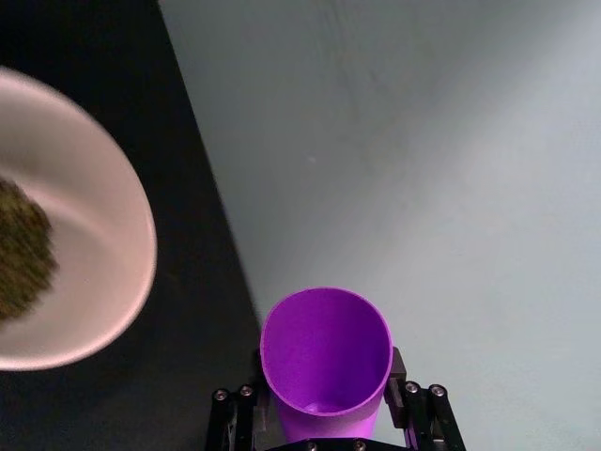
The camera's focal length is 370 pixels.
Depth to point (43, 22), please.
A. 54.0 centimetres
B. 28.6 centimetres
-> B
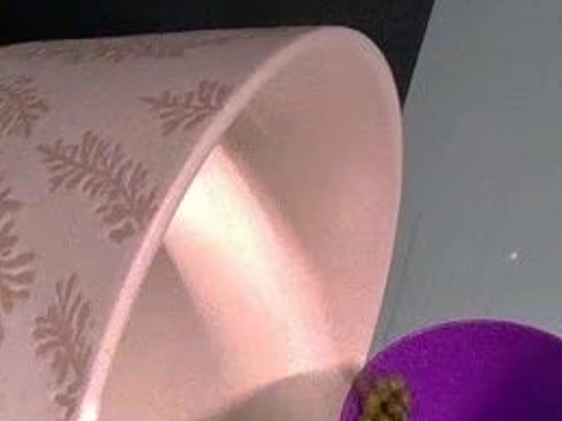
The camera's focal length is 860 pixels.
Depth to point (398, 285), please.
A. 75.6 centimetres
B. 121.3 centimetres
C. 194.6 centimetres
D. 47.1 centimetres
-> A
